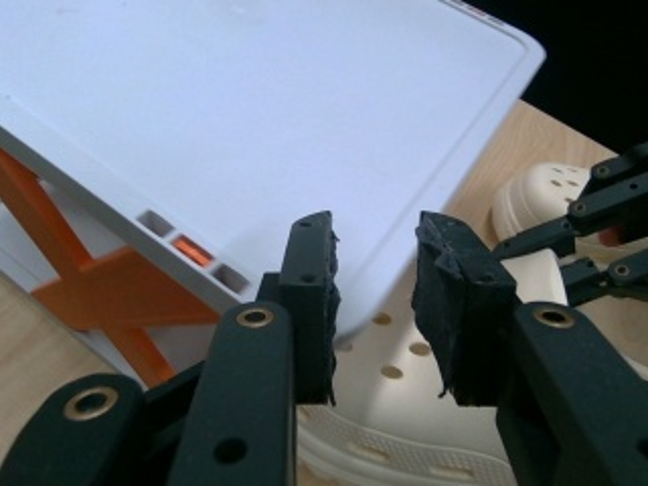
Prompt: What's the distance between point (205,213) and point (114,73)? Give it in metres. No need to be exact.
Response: 0.07 metres.

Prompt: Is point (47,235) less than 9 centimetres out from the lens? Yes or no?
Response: No.

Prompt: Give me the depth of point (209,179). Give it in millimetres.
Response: 139 millimetres.

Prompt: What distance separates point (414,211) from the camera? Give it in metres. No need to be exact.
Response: 0.15 metres.

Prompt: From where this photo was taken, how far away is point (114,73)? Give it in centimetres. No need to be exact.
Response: 16 centimetres.

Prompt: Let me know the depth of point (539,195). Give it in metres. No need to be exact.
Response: 0.35 metres.

